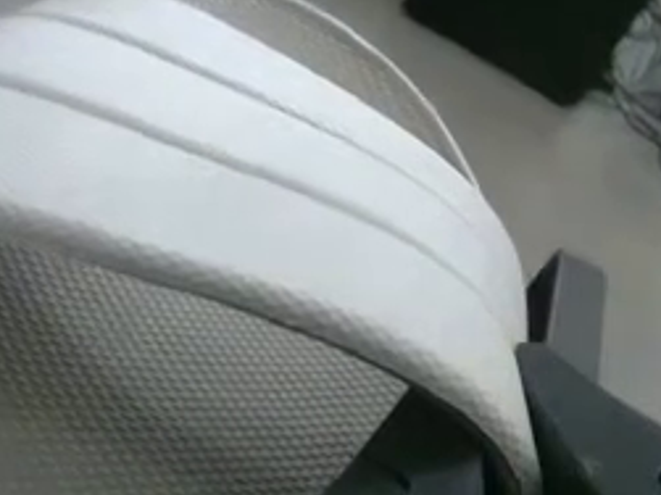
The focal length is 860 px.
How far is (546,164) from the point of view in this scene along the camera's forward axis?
2229 mm

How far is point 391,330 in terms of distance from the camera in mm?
84

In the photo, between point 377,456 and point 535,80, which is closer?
point 377,456

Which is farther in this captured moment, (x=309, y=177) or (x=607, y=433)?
(x=309, y=177)

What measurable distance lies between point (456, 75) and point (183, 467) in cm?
232.7

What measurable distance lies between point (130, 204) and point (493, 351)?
0.133 feet

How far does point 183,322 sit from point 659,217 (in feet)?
7.557

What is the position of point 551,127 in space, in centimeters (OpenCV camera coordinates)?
(62.6, -33.9, 236.8)

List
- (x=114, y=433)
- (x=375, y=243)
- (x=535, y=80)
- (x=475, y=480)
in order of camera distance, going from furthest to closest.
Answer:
(x=535, y=80) > (x=114, y=433) > (x=375, y=243) > (x=475, y=480)

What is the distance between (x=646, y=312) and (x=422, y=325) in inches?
78.51

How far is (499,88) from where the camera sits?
2417 millimetres

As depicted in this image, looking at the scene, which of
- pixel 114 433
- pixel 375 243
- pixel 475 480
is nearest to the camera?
pixel 475 480

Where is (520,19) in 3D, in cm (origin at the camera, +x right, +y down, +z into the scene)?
(53.9, -64.6, 237.8)

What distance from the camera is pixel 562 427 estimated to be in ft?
0.258

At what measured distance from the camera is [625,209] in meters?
2.207

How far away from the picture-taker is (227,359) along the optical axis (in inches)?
5.65

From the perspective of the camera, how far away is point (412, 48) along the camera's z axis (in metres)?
2.396

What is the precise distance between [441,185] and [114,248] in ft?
0.154

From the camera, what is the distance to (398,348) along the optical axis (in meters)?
0.084

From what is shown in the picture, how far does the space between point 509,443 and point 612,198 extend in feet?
7.455

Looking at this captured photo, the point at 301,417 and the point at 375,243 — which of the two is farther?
the point at 301,417

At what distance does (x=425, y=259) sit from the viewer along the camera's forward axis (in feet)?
0.317

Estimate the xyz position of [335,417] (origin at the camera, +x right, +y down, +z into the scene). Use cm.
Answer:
(0.1, 2.7, 14.1)
